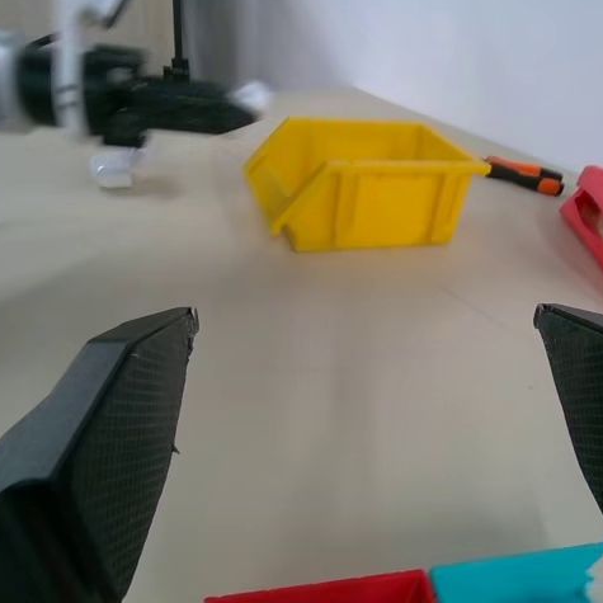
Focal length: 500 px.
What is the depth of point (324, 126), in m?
0.472
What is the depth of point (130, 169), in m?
0.457
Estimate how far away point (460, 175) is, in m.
0.419
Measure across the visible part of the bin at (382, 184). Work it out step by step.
Actual size: about 19.1 cm
Opposite edges: (250, 184), (467, 184)
Apparent size = 467 - 250 = 217 px
